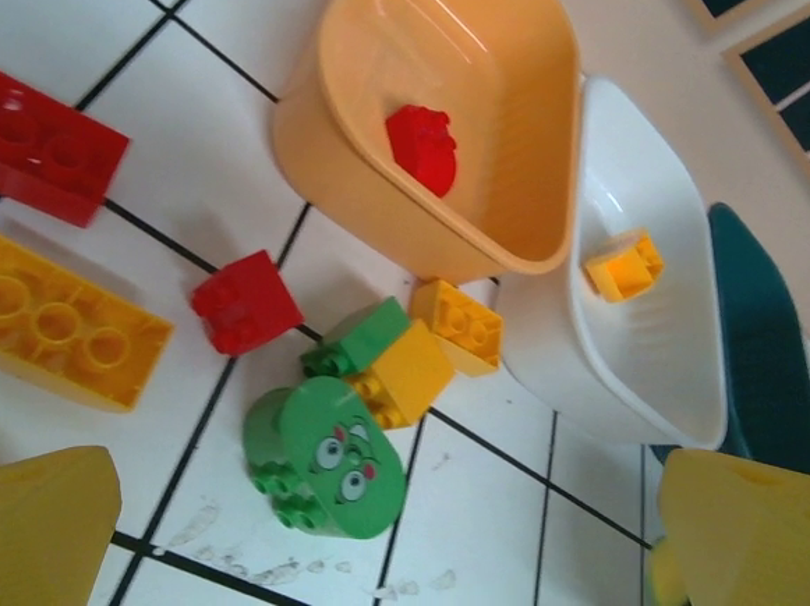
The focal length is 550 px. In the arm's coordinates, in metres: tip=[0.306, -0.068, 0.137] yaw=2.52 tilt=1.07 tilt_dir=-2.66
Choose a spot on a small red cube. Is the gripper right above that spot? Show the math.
Small red cube: at (243, 303)
Where the gripper would land: (142, 501)
Gap right in the picture ≈ 0.014 m
Gap up in the picture ≈ 0.066 m
Picture right, in the arm's axes = (cos(yaw), sin(yaw)) = (cos(2.52), sin(2.52)) = (-0.813, 0.582)
Picture up, in the arm's axes = (-sin(yaw), cos(yaw)) = (-0.582, -0.813)
Move = gap right × picture right + gap up × picture up = 0.014 × (-0.813, 0.582) + 0.066 × (-0.582, -0.813) = (-0.050, -0.046) m
Goal = tip + move = (0.306, -0.068) + (-0.050, -0.046) = (0.256, -0.114) m
Length of the move = √((-0.050)² + (-0.046)²) = 0.068 m
Lined up (within 0.02 m)? 0.068 ≥ 0.02, so no
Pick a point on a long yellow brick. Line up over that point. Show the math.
Long yellow brick: at (49, 321)
Where the gripper would land: (142, 501)
Gap right in the picture ≈ -0.042 m
Gap up in the picture ≈ 0.049 m
Picture right, in the arm's axes = (cos(yaw), sin(yaw)) = (cos(2.52), sin(2.52)) = (-0.813, 0.582)
Picture up, in the arm's axes = (-sin(yaw), cos(yaw)) = (-0.582, -0.813)
Move = gap right × picture right + gap up × picture up = -0.042 × (-0.813, 0.582) + 0.049 × (-0.582, -0.813) = (0.006, -0.064) m
Goal = tip + move = (0.306, -0.068) + (0.006, -0.064) = (0.312, -0.132) m
Length of the move = √(0.006² + (-0.064)²) = 0.064 m
Lined up before the move (within 0.02 m)? 0.064 ≥ 0.02, so no
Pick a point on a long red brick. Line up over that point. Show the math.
Long red brick: at (21, 131)
Where the gripper would land: (142, 501)
Gap right in the picture ≈ -0.065 m
Gap up in the picture ≈ 0.107 m
Picture right, in the arm's axes = (cos(yaw), sin(yaw)) = (cos(2.52), sin(2.52)) = (-0.813, 0.582)
Picture up, in the arm's axes = (-sin(yaw), cos(yaw)) = (-0.582, -0.813)
Move = gap right × picture right + gap up × picture up = -0.065 × (-0.813, 0.582) + 0.107 × (-0.582, -0.813) = (-0.009, -0.125) m
Goal = tip + move = (0.306, -0.068) + (-0.009, -0.125) = (0.297, -0.193) m
Length of the move = √((-0.009)² + (-0.125)²) = 0.125 m
Lined up before the move (within 0.02 m)? 0.125 ≥ 0.02, so no
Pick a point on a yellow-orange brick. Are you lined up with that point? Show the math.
Yellow-orange brick: at (625, 263)
Where the gripper would land: (142, 501)
Gap right in the picture ≈ 0.284 m
Gap up in the picture ≈ 0.160 m
Picture right, in the arm's axes = (cos(yaw), sin(yaw)) = (cos(2.52), sin(2.52)) = (-0.813, 0.582)
Picture up, in the arm's axes = (-sin(yaw), cos(yaw)) = (-0.582, -0.813)
Move = gap right × picture right + gap up × picture up = 0.284 × (-0.813, 0.582) + 0.160 × (-0.582, -0.813) = (-0.324, 0.035) m
Goal = tip + move = (0.306, -0.068) + (-0.324, 0.035) = (-0.018, -0.033) m
Length of the move = √((-0.324)² + 0.035²) = 0.326 m
Lined up (within 0.02 m)? 0.326 ≥ 0.02, so no
